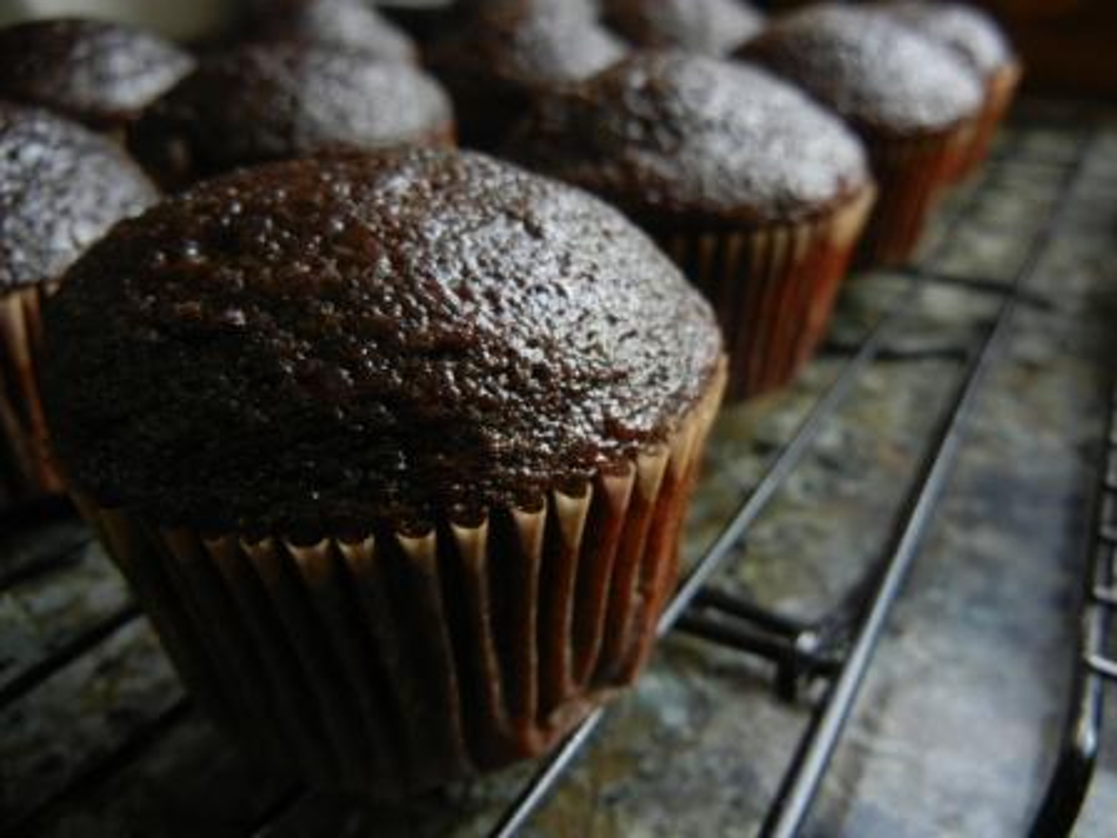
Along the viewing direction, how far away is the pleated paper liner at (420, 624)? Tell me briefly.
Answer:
I'd say 0.160 m.
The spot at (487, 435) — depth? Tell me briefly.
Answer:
I'd estimate 0.156 m.
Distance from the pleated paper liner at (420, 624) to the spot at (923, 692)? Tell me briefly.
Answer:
The distance is about 0.071 m.
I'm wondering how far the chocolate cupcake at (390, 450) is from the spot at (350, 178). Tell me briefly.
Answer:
About 0.035 m apart.
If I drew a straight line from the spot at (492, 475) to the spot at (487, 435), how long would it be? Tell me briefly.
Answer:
Approximately 0.004 m.
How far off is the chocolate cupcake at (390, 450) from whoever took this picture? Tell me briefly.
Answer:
I'd estimate 0.154 m.
